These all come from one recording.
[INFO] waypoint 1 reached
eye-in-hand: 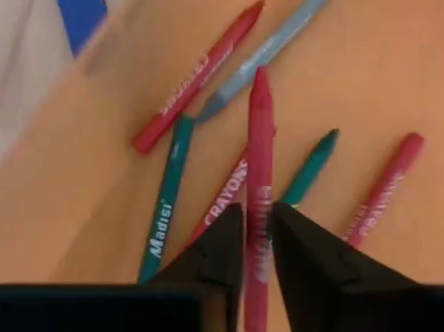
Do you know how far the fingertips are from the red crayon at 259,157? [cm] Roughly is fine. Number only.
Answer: 2
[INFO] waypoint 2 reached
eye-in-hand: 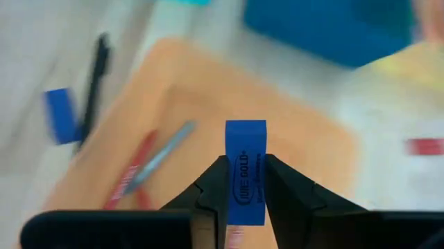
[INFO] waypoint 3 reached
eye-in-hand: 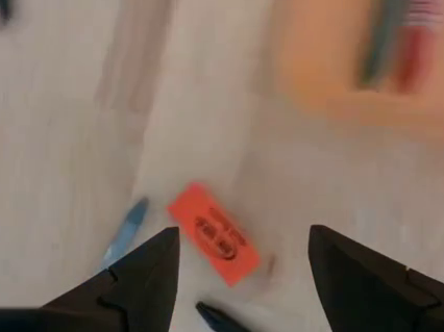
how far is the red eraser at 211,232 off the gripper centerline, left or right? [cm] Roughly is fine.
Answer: left 1
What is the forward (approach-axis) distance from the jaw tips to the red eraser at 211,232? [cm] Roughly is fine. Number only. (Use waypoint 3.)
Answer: 5
